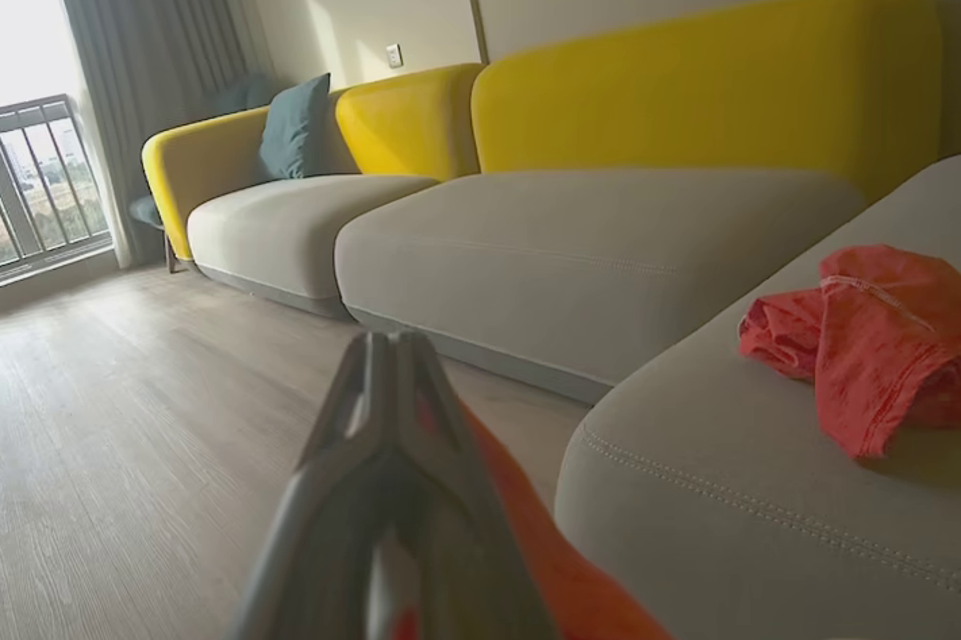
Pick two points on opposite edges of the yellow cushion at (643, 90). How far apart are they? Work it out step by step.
Real size: about 108.7 cm
Edge pixels: (475, 90), (940, 90)
Apparent size = 940 - 475 = 465 px
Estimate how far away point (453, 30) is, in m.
2.304
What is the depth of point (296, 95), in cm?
258.8
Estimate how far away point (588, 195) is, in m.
1.361
